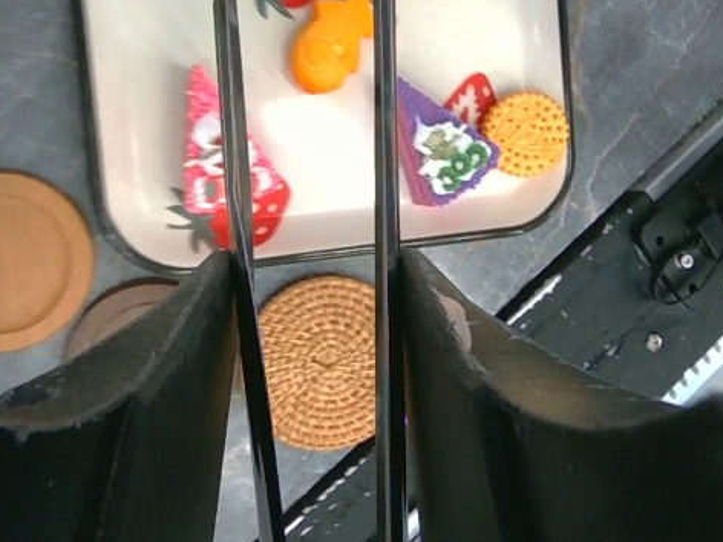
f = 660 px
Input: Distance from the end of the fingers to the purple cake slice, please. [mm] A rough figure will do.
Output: 202mm.
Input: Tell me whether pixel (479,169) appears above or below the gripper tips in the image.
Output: Above.
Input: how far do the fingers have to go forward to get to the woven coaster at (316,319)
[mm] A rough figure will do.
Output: 92mm.
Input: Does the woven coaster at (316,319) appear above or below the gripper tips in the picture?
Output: Below.
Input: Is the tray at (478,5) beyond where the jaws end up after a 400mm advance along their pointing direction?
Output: No.
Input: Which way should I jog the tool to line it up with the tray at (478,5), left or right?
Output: Right.
